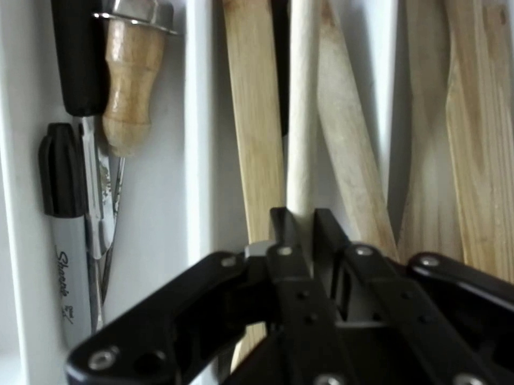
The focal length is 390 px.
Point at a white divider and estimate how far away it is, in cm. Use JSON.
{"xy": [198, 134], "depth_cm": 19.4}
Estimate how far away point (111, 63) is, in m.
0.20
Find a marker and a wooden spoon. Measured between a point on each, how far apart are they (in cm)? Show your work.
Marker: pixel (69, 268), depth ≈ 22.6 cm
Wooden spoon: pixel (303, 107), depth ≈ 15.9 cm
Offset across the image ≈ 14.4 cm
Depth offset = 22.6 − 15.9 = 6.7 cm
Total distance = √(offset across the image² + depth offset²) = √(14.4² + 6.7²) = 15.9 cm
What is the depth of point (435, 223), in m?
0.22
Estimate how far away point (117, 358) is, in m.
0.08
